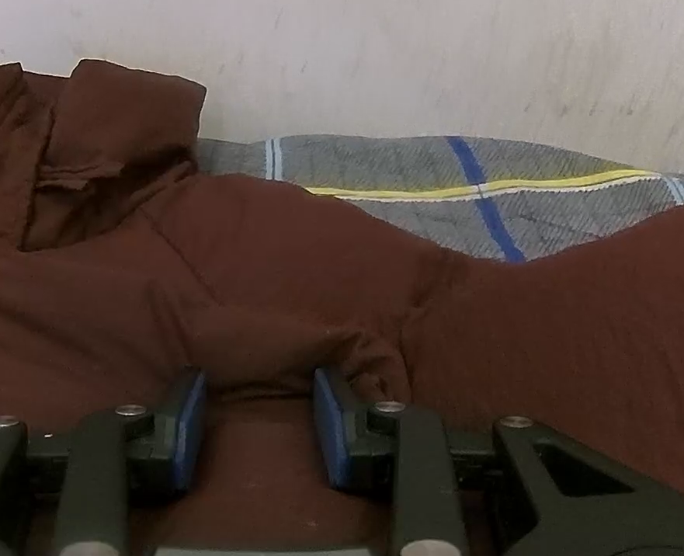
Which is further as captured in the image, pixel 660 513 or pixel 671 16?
pixel 671 16

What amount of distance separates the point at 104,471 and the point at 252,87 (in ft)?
1.021

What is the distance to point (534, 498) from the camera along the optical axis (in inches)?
2.76

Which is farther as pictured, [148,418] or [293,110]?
[293,110]

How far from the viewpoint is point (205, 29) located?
324mm

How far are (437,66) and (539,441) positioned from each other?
29.8cm

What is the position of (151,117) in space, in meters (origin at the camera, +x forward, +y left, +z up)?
(0.262, 0.091, 0.078)

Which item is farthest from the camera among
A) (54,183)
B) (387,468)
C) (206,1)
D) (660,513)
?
(206,1)

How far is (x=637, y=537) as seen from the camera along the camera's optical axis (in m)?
0.059

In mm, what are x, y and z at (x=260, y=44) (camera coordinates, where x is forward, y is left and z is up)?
(331, 48, 143)

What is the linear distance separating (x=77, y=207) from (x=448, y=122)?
9.26 inches

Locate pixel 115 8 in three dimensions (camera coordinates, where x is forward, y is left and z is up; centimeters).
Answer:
(31.3, 13.8, 17.0)

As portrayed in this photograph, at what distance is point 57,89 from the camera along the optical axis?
0.858 ft

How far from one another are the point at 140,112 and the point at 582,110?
10.84 inches

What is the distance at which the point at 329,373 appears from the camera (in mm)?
126

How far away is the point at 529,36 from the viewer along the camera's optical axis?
1.063ft

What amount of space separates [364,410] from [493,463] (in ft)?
0.090

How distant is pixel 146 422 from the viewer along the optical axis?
9.4 centimetres

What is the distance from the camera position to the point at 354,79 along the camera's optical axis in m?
0.344

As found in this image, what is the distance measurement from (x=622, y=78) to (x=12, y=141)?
365 mm

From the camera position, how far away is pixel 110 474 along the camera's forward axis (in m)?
0.073

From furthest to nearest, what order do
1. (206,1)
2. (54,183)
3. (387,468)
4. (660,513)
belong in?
(206,1) > (54,183) > (387,468) > (660,513)

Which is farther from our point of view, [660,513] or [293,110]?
[293,110]
